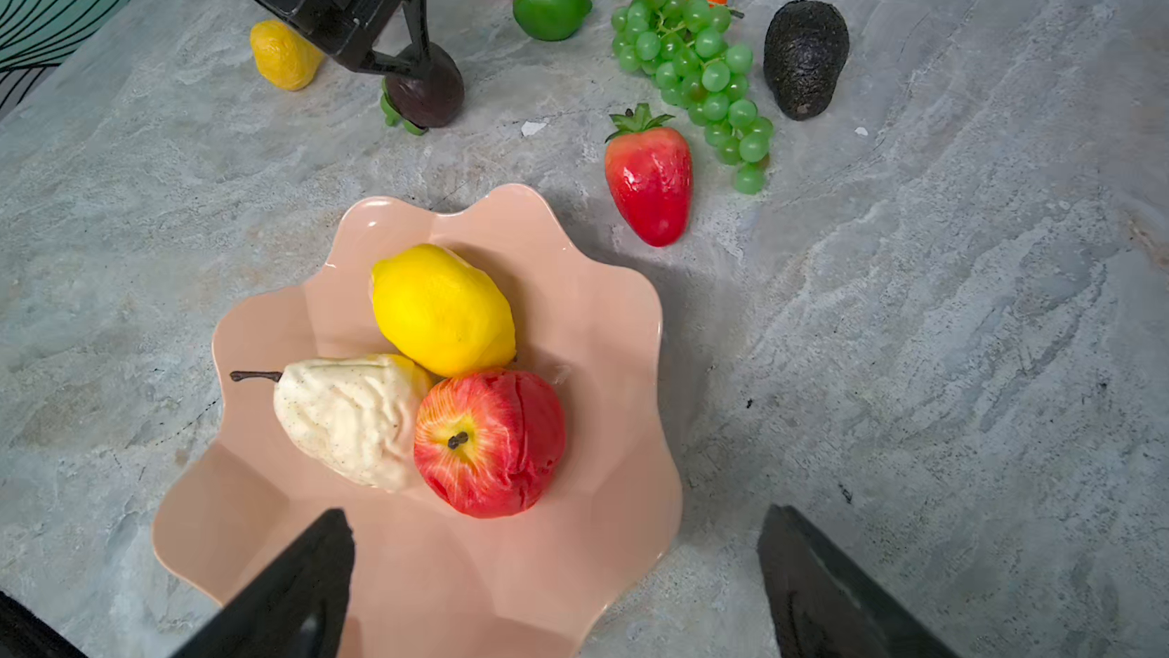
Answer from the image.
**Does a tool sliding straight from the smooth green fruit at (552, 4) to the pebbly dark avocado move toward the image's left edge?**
No.

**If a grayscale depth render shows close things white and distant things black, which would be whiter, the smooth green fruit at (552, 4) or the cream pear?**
The cream pear.

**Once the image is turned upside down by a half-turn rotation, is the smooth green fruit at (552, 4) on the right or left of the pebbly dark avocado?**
Right.

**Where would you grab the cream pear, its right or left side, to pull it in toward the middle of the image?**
Right.

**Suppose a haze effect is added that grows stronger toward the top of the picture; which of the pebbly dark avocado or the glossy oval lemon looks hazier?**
The pebbly dark avocado.

